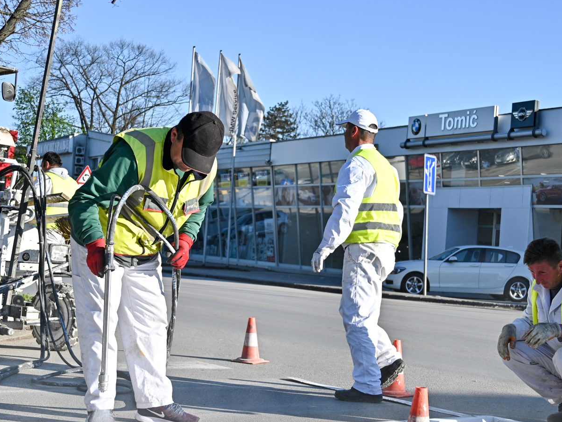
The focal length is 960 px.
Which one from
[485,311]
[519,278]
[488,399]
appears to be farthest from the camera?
[519,278]

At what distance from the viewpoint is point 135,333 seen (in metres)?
5.70

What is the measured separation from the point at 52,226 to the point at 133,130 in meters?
4.50

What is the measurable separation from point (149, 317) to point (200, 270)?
32565 mm

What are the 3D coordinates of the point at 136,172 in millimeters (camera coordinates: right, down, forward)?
(-862, -226, 5751)

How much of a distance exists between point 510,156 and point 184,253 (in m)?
25.4

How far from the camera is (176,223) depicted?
595 centimetres

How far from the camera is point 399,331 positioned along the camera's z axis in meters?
13.8

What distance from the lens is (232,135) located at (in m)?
33.9

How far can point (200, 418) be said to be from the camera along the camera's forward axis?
634 centimetres

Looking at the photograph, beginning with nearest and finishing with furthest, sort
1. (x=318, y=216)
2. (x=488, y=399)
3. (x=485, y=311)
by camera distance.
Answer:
1. (x=488, y=399)
2. (x=485, y=311)
3. (x=318, y=216)

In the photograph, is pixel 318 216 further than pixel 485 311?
Yes

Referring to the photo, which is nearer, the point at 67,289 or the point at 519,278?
the point at 67,289

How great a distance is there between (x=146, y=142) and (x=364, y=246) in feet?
7.60

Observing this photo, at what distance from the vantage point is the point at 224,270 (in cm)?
3866

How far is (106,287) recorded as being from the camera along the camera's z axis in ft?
18.2

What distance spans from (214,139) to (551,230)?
24912mm

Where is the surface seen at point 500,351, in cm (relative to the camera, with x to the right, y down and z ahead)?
(152, 97, 656)

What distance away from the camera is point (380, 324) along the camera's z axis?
15140 mm

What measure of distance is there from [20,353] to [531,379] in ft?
17.5

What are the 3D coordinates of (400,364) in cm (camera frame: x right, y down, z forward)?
(96, 123, 766)

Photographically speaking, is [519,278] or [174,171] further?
[519,278]

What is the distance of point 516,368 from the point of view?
673cm
